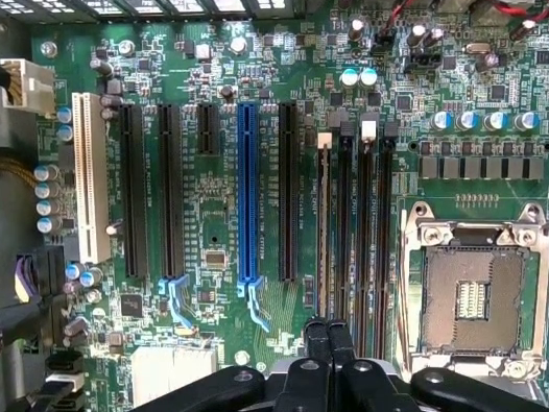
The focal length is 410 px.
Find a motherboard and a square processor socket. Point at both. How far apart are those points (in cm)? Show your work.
Motherboard: at (254, 177), depth ~ 20.5 cm
Square processor socket: at (472, 283), depth ~ 21.1 cm
Offset in the image plane ~ 12.4 cm
Depth offset = 21.1 - 20.5 = 0.6 cm
Straight-line distance = sqrt(offset in the image plane**2 + depth offset**2) = sqrt(12.4**2 + 0.6**2) = 12.4 cm
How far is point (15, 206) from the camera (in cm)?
20.9
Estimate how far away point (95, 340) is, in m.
0.229
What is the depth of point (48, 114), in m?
0.212
